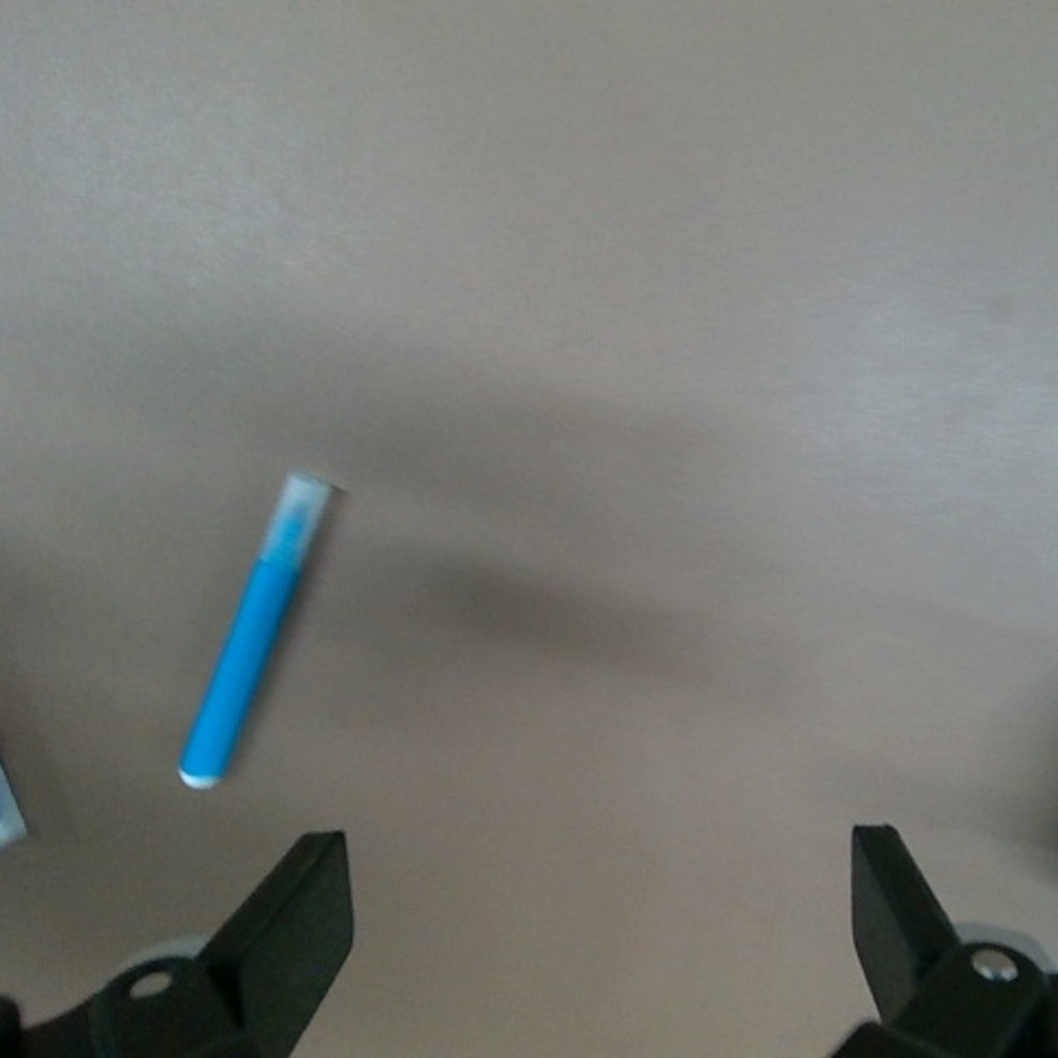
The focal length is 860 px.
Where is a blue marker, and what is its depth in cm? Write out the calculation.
Location: (296, 516)
Edge pixels: (194, 788), (311, 478)
Size in the image = sqrt((311 - 194)^2 + (788 - 478)^2) = 331 px
Physical size ≈ 13.2 cm
Distance from the camera = focal length * physical size / size in the image = 860 * 13.2 / 331 = 34.3 cm
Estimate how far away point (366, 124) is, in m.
0.305
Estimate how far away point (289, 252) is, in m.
0.313
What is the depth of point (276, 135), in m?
0.308
